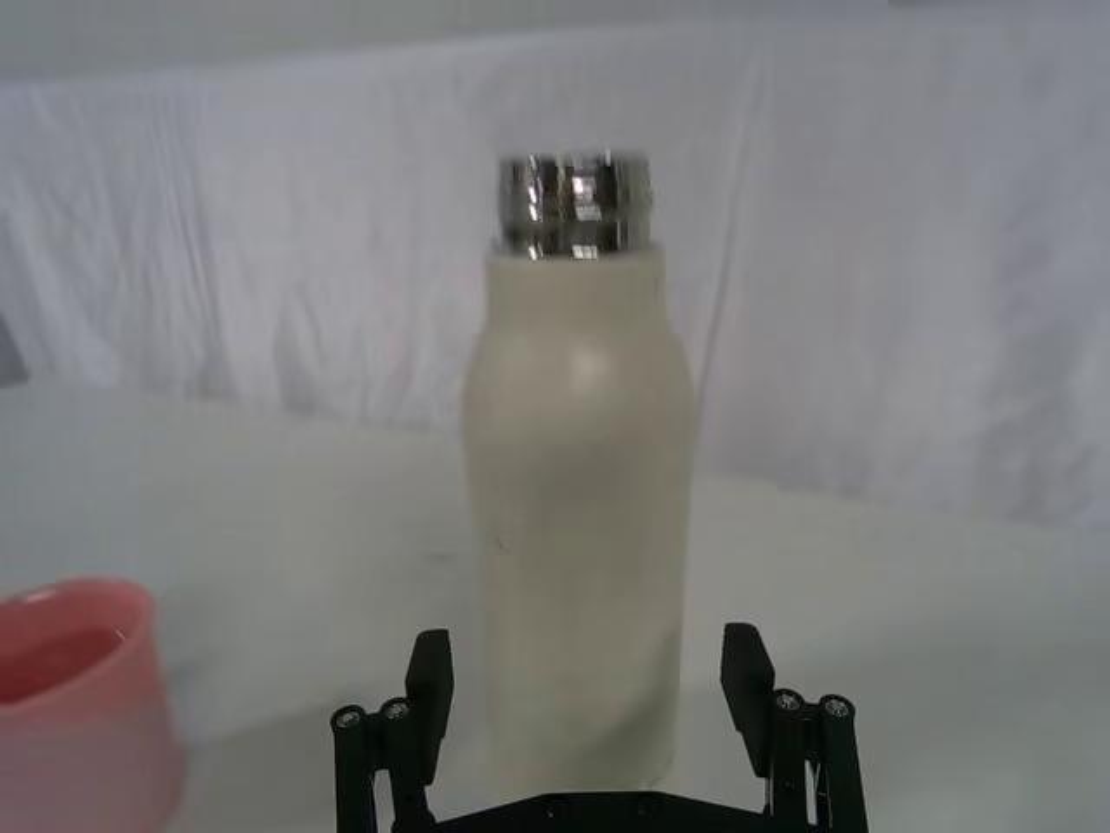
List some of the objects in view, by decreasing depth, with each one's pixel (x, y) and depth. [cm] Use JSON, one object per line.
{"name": "white curtain", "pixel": [885, 238], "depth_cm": 46.5}
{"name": "pink cup", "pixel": [89, 745], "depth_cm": 21.2}
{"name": "cream bottle", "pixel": [580, 420], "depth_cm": 17.0}

